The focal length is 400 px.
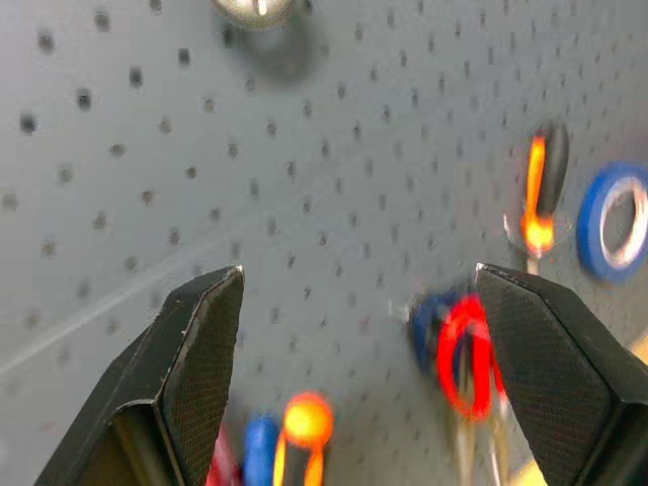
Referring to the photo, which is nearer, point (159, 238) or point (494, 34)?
point (159, 238)

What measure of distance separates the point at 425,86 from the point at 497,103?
7.1 cm

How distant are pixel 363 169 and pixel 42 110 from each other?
18.0 centimetres

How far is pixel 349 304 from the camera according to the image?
0.931 feet

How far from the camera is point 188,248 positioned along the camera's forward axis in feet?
0.76

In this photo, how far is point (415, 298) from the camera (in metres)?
0.30

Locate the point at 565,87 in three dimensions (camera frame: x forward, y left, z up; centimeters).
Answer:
(34.0, -20.9, 13.6)

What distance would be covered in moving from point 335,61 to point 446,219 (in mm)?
142

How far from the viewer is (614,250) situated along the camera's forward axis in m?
0.39

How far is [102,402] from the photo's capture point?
2.38 inches

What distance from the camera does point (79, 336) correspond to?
21.8 cm

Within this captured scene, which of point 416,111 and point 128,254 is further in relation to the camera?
point 416,111

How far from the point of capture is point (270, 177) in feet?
0.79

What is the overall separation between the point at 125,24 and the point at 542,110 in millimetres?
313

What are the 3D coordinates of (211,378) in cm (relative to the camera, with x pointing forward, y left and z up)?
(7.8, 2.2, -2.6)

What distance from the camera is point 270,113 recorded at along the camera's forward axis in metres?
0.23

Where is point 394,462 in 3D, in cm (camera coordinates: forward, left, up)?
(32.0, -5.8, -17.7)

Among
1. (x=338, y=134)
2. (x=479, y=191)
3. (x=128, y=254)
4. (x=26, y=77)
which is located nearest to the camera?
(x=26, y=77)

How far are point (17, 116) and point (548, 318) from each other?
0.23 metres

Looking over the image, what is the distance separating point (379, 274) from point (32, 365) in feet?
0.71

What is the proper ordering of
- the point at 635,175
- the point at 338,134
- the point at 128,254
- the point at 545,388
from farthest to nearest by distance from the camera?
the point at 635,175, the point at 338,134, the point at 128,254, the point at 545,388

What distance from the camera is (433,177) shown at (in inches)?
11.58

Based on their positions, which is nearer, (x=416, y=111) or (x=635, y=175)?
(x=416, y=111)
